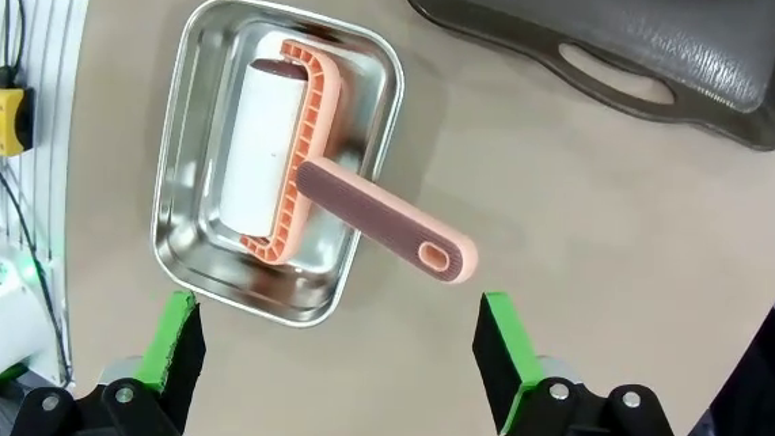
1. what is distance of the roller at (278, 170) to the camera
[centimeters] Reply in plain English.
From the lens, the roller at (278, 170) is about 28 cm away.
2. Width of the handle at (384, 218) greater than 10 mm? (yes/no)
Yes
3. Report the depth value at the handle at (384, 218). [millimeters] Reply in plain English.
From where the picture was taken, the handle at (384, 218) is about 237 mm away.
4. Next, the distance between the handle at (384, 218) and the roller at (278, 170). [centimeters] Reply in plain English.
distance from the handle at (384, 218) to the roller at (278, 170) is roughly 8 cm
